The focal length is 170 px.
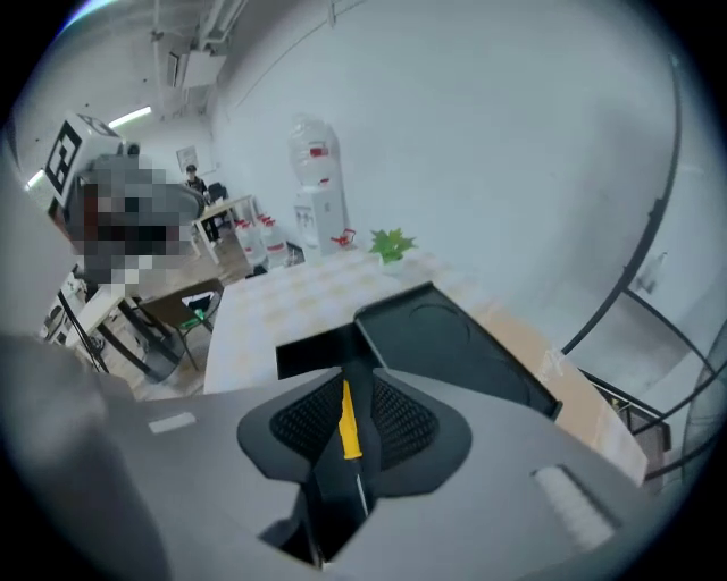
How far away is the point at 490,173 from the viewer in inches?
22.53

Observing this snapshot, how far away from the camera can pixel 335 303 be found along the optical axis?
0.345 m

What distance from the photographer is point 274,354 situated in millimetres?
256

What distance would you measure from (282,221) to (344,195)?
1.217 meters

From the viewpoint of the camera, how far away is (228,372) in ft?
0.734

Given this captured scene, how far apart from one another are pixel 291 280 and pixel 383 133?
95.6 centimetres

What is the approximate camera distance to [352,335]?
0.241 meters

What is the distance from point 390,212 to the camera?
103.6 centimetres

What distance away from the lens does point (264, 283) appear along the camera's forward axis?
0.408m

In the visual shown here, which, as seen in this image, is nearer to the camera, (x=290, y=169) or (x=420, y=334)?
(x=420, y=334)

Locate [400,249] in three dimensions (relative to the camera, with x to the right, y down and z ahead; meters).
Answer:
(0.079, -0.081, 0.351)

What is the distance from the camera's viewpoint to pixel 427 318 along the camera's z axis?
22.0 cm

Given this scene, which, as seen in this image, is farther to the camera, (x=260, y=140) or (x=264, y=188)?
(x=264, y=188)

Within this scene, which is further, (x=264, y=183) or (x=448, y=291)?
(x=264, y=183)

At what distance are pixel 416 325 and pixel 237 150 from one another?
3.442m

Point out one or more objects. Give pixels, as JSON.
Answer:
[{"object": "screwdriver", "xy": [348, 418]}]

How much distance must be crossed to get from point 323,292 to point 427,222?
80.3 centimetres

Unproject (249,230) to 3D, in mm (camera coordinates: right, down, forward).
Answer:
(-1354, -675, 1782)
